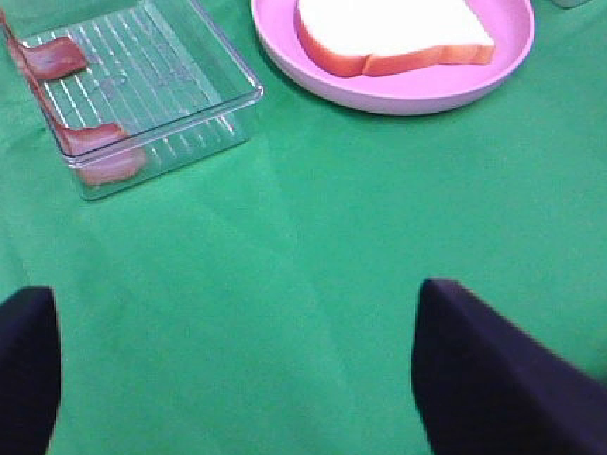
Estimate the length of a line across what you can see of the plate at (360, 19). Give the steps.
True span ≈ 20.6 cm
Opposite edges: (254, 19), (533, 19)
Span in pixels = 533 − 254 = 279 px
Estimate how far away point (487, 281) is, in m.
0.409
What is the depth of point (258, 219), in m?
0.435
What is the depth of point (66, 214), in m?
0.436
